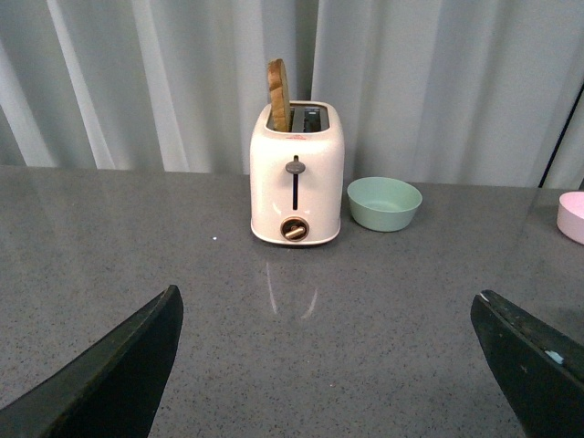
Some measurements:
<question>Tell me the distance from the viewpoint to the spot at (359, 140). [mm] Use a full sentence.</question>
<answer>The spot at (359, 140) has a depth from the camera of 727 millimetres.</answer>
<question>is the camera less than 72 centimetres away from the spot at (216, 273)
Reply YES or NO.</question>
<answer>YES.</answer>
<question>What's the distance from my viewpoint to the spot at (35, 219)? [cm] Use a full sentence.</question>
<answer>In this image, the depth of the spot at (35, 219) is roughly 61.2 centimetres.</answer>
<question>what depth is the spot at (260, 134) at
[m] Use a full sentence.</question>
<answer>The depth of the spot at (260, 134) is 0.475 metres.</answer>
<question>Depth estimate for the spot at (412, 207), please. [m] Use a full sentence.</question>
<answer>The estimated depth of the spot at (412, 207) from the camera is 0.558 metres.</answer>
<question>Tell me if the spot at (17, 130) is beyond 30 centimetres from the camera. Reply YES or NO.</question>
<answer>YES.</answer>
